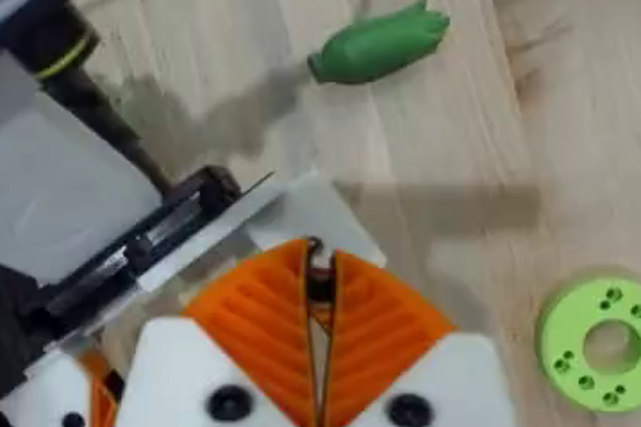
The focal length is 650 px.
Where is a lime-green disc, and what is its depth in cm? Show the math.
Pixel: (607, 388)
Endpoints: (608, 277), (608, 411)
Apparent span = 411 − 277 = 134 px
Real span ≈ 8.9 cm
Depth = focal length × real span / apparent span = 650 × 8.9 / 134 = 43.2 cm
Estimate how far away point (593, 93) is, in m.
0.430
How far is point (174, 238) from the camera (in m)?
0.263
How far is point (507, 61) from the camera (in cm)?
43.3
